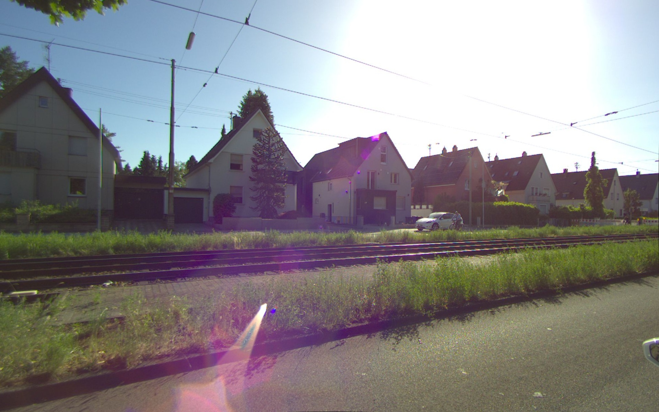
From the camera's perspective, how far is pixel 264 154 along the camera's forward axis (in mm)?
27495

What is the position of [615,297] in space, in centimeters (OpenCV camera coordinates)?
(528, 159, 630)

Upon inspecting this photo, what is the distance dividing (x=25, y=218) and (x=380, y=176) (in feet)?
97.7

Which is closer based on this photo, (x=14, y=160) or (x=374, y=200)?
(x=14, y=160)

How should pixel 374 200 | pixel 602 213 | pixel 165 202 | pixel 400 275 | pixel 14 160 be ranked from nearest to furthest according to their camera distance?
pixel 400 275 < pixel 14 160 < pixel 165 202 < pixel 374 200 < pixel 602 213

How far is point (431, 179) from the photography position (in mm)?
47745

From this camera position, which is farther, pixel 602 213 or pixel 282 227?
pixel 602 213

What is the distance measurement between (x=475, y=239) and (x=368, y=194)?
55.5ft

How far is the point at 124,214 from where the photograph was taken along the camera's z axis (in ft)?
87.7

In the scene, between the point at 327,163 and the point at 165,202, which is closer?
the point at 165,202

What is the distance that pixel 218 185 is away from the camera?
2910cm

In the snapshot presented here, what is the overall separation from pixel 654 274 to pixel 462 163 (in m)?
38.5

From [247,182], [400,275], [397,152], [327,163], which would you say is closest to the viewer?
[400,275]

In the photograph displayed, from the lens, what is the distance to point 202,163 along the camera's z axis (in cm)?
2985

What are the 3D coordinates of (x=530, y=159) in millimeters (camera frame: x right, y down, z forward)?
(32385, -7751, 55266)

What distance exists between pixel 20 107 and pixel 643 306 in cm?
3205

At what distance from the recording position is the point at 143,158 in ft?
246

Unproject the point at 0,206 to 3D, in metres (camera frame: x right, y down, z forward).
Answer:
(-19.27, -0.10, 19.62)

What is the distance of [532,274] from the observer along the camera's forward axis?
675cm

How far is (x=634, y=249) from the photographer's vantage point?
33.3 ft

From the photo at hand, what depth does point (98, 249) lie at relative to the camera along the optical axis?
1061 cm

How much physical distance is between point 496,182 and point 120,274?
191 ft

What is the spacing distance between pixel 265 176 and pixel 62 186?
14008 millimetres
